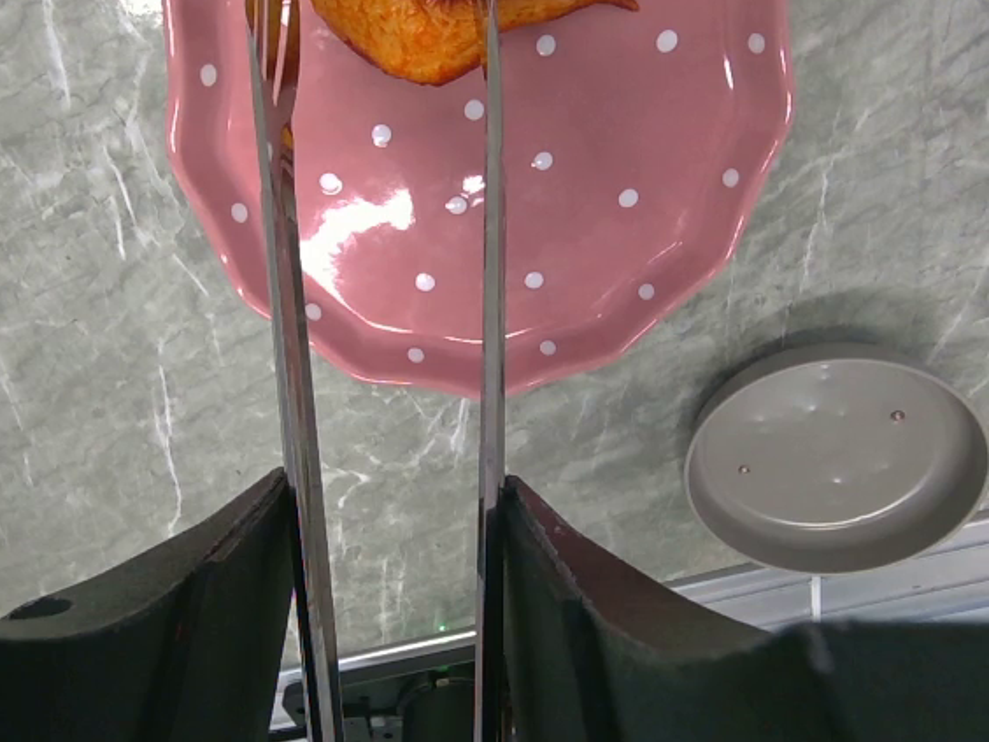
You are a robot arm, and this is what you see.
I need to move sideways to line up with the grey lid, and the move is 0.187 meters right.
Along where the gripper points, the separation between its tips and the pink dotted plate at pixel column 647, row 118 is 0.137 meters.
To grasp the pink dotted plate, the jaws have to slide right.
